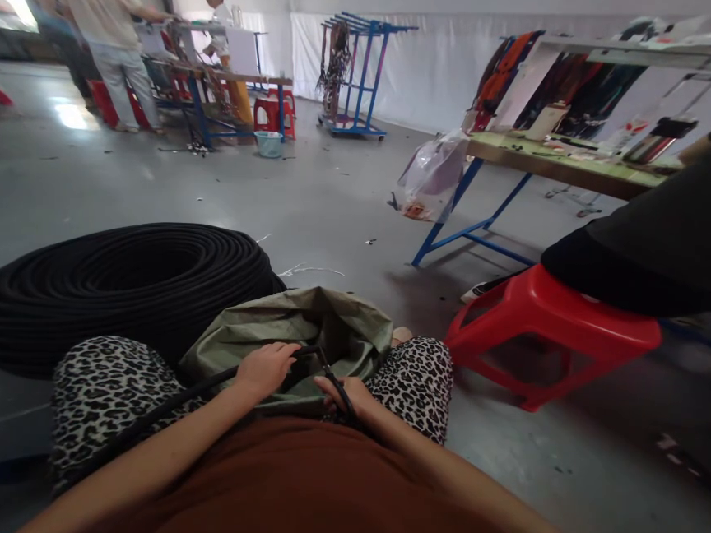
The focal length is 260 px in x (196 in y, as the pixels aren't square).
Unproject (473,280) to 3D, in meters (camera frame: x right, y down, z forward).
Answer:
(0.637, 0.098, 1.433)

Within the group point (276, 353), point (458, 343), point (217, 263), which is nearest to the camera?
point (276, 353)

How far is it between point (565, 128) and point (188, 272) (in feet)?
14.95

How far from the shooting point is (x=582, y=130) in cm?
338.6

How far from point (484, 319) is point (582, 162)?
712mm

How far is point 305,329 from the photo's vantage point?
0.81m

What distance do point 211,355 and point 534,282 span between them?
0.88m

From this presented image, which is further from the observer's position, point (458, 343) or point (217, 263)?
point (458, 343)

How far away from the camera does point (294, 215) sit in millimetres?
1722

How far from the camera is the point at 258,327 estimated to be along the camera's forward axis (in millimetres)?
704

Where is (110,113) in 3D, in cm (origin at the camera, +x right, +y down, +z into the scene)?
(-241.2, -200.3, 245.9)

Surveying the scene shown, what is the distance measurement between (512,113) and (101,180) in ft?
8.61

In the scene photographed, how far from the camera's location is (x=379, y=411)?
39.3 centimetres

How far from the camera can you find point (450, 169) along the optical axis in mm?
998

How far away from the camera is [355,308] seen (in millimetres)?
757

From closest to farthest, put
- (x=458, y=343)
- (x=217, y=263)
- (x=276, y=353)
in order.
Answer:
(x=276, y=353), (x=217, y=263), (x=458, y=343)

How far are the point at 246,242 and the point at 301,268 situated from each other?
15.59 inches

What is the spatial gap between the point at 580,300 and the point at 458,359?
16.89 inches

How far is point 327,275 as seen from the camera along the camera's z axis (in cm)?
126.9

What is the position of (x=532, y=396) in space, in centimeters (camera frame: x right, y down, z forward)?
(54.8, 54.1, 83.1)

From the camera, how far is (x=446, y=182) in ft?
3.41
